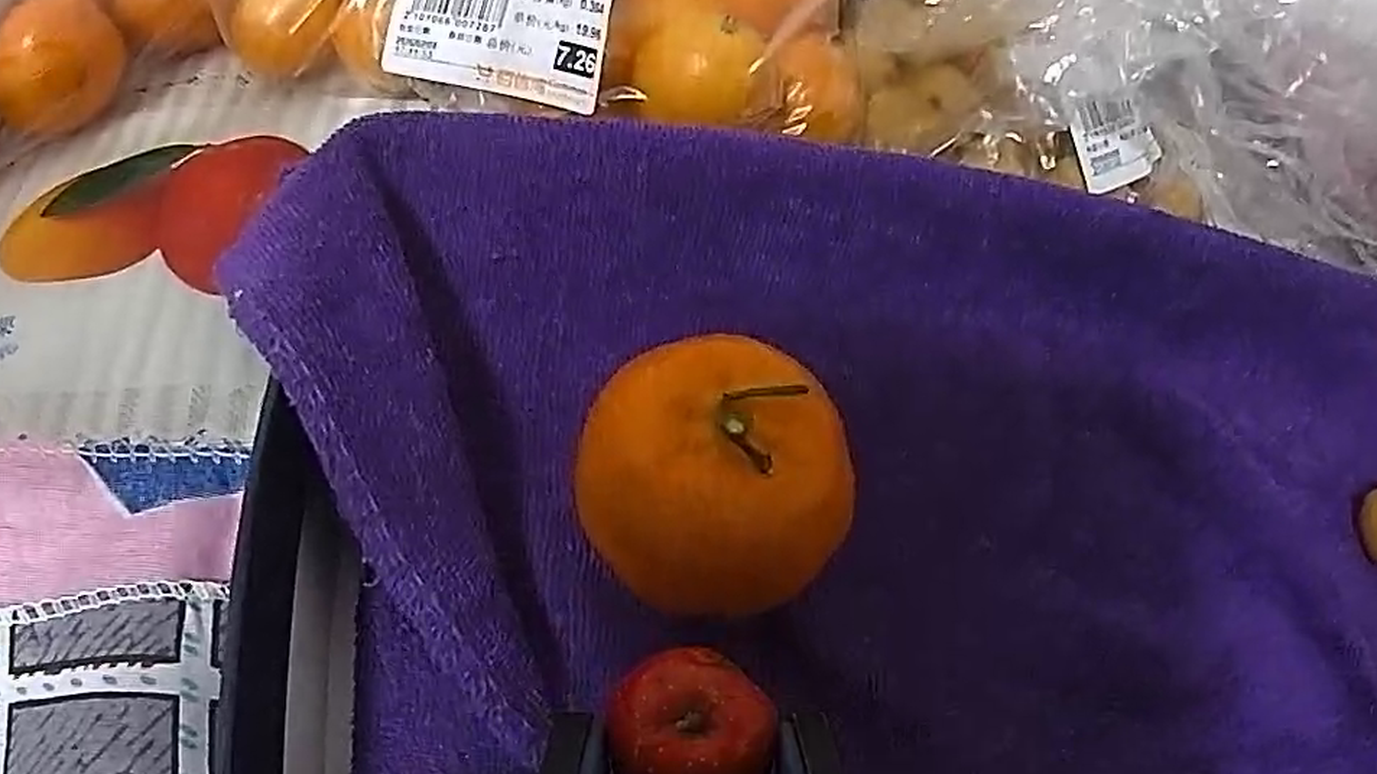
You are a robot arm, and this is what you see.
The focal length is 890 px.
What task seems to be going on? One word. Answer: Grasping
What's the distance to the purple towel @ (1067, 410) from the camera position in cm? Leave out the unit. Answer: 18.4
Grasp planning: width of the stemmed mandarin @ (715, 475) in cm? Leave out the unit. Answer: 4.1
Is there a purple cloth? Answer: Yes, there is a purple cloth.
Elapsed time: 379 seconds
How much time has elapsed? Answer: 379 seconds have elapsed.
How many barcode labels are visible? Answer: Two barcode labels are visible.
